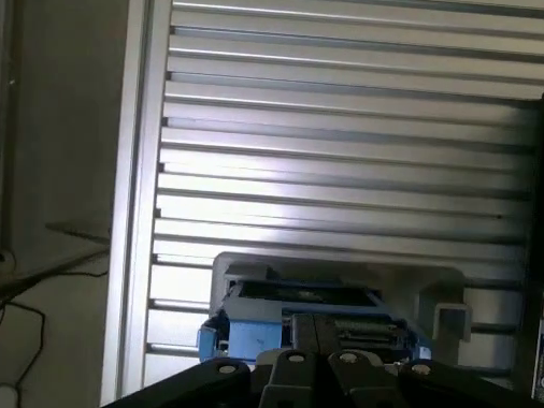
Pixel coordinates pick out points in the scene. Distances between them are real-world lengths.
Can you estimate how far the spot at pixel x=498, y=3 is from the spot at pixel x=87, y=396? A rough figure will do. Tell me briefly. Estimated: 1344mm.
Depth estimate for the spot at pixel x=87, y=396, please. A rough figure will do. Answer in a sentence. The spot at pixel x=87, y=396 sits about 1222mm away.
If I drew a straight line from the spot at pixel x=163, y=143 to the spot at pixel x=79, y=359, how long would it be? A rough figure will do. Tell me briefly. Somewhere around 1084mm.
Estimate the distance from the camera to the spot at pixel x=12, y=212. A rough figure will do. Tell me briefly. About 1199mm from the camera.
Guess how far the spot at pixel x=495, y=398 is from the lens. A rough figure will do. Tell me briefly. About 90mm from the camera.
Hey, which is nearer the camera, the spot at pixel x=163, y=143 or the spot at pixel x=79, y=359? Tell me briefly. The spot at pixel x=163, y=143, by the look of it.
